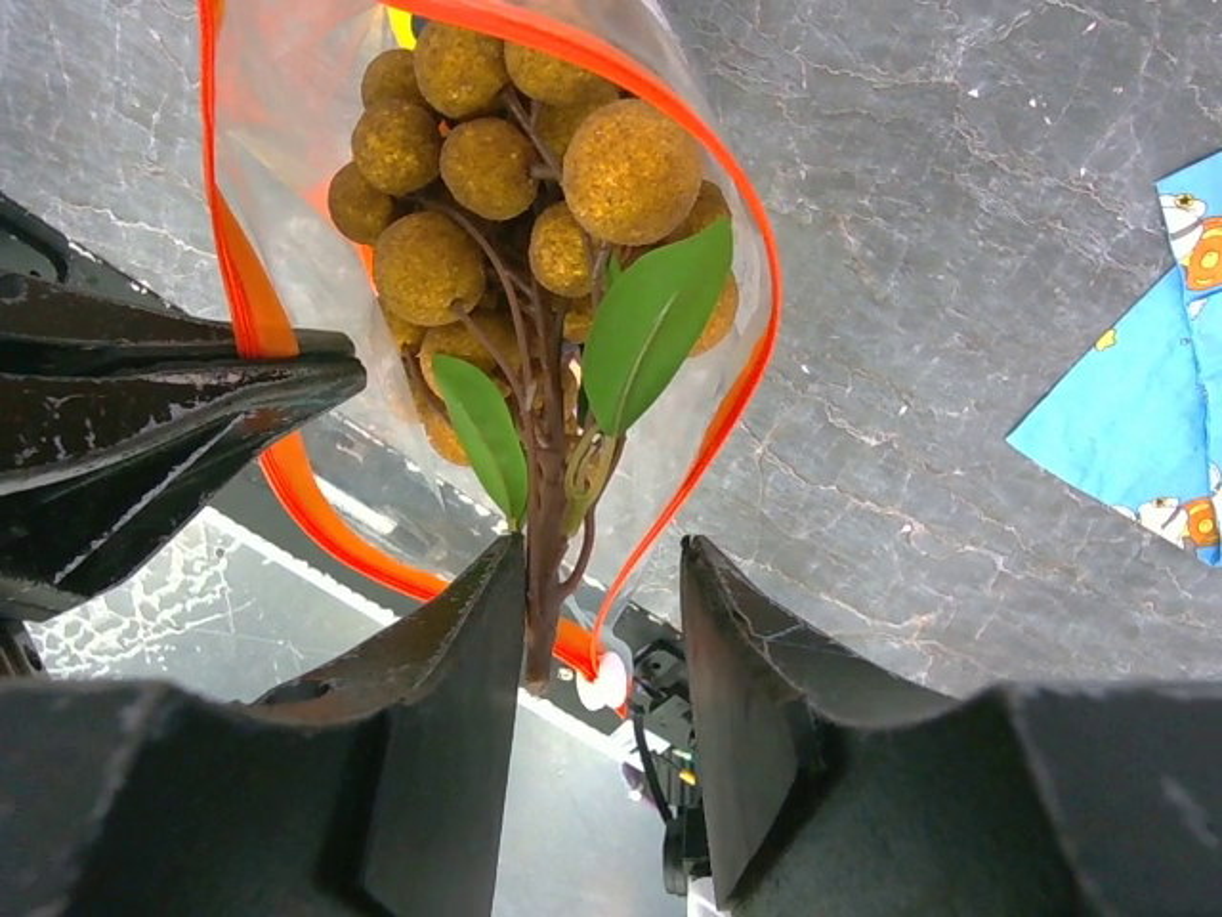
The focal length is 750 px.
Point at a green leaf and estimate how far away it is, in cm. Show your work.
Position in the image: (655, 310)
Opposite edges: (595, 416), (699, 233)
Apparent size = √((699 − 595)² + (416 − 233)²) = 210 px
Real size ≈ 4.3 cm
Distance = focal length × real size ÷ apparent size = 750 × 4.3 ÷ 210 = 15.4 cm
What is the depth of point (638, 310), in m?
0.151
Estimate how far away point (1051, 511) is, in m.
0.427
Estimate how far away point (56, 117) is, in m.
0.364
